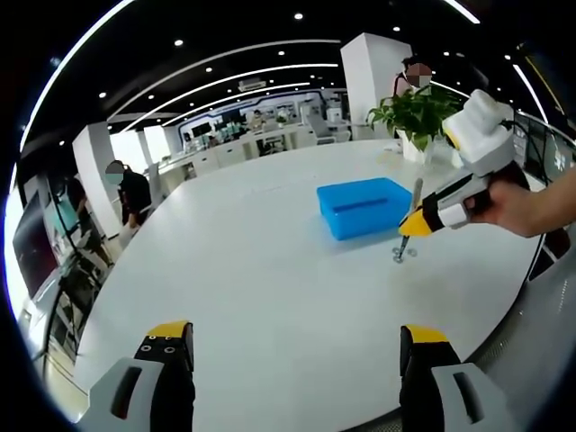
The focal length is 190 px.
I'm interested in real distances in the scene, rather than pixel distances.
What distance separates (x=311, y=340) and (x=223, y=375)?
111mm

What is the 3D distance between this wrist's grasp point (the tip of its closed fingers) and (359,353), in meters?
0.103

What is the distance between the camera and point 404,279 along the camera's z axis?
0.745 ft

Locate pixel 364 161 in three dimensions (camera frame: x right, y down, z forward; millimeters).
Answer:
(263, -279, 675)

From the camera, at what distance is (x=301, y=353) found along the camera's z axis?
0.176 meters

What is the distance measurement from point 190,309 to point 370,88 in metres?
3.312

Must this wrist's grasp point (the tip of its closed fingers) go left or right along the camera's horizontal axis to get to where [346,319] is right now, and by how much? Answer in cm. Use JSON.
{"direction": "right", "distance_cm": 5.4}

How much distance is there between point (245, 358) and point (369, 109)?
3.322m

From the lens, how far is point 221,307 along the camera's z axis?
24.0 cm

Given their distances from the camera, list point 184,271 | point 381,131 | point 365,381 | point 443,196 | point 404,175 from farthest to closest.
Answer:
point 381,131
point 404,175
point 184,271
point 443,196
point 365,381

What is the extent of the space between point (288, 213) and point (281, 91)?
575.9 centimetres

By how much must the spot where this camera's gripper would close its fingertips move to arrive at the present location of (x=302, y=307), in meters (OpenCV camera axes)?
(0.003, 0.035, 0.110)

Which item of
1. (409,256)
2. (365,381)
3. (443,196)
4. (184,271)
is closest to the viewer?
(365,381)

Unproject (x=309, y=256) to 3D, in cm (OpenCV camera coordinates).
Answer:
(1.8, 3.7, 30.2)

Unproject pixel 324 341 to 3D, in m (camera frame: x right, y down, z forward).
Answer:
(0.029, 0.119, 0.183)

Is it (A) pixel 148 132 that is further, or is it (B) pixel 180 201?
(A) pixel 148 132

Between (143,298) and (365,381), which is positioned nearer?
(365,381)

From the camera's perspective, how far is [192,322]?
220 millimetres

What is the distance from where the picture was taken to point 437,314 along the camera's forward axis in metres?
0.170

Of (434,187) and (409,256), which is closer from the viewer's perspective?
(409,256)

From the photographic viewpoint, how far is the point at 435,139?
50.9cm

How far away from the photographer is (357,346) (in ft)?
0.560

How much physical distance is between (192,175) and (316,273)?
406.7 cm

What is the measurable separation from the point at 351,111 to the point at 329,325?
146.36 inches

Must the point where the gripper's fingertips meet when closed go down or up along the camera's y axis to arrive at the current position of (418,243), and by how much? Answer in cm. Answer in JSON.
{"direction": "up", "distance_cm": 4.1}

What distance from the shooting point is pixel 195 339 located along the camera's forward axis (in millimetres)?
197

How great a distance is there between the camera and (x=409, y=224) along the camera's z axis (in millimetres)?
203
